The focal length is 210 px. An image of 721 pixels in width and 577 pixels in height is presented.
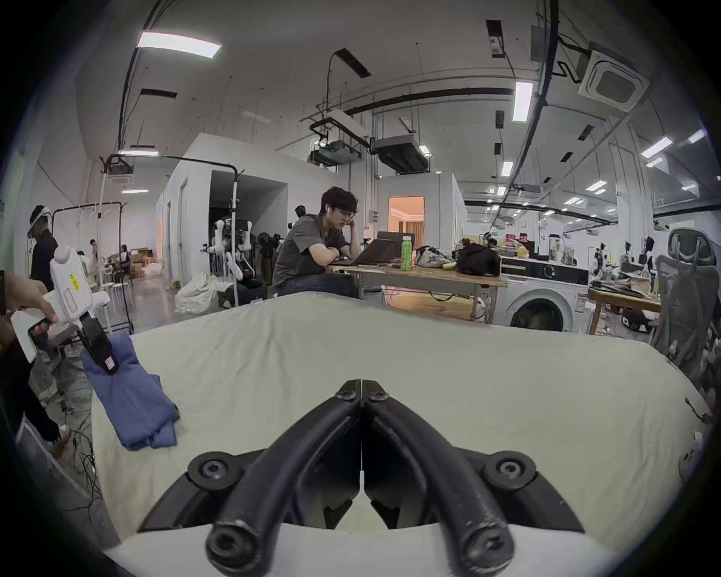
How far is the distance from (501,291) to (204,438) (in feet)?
4.275

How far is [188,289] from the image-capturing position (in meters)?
2.586

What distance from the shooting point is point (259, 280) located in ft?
8.809

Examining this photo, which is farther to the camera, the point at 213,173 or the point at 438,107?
the point at 438,107

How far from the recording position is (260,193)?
186.10 inches

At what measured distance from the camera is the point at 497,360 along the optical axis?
0.496m

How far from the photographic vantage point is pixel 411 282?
3.671ft

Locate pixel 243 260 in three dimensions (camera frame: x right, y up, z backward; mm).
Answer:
(-1620, 397, -2653)

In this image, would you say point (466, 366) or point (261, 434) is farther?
point (466, 366)

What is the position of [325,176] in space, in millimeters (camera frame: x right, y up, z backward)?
(-969, 3132, -5399)

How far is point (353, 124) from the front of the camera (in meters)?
3.502

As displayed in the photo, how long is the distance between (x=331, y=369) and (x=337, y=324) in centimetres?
28.9

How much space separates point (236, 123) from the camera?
12.953 ft

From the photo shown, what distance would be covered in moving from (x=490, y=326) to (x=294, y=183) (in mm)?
5121

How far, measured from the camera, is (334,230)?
145.1 centimetres

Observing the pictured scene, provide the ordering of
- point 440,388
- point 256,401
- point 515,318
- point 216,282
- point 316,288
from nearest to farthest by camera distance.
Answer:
point 256,401, point 440,388, point 515,318, point 316,288, point 216,282

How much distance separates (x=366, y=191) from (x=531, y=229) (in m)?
5.646

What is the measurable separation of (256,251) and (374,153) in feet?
12.704

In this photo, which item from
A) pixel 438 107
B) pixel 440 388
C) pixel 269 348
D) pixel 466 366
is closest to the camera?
pixel 440 388

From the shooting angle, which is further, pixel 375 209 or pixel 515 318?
pixel 375 209

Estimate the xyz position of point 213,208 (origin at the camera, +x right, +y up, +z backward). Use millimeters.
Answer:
(-3905, 2141, -4547)

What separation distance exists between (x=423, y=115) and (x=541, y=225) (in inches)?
205.22

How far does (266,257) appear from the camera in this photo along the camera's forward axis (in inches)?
177.03
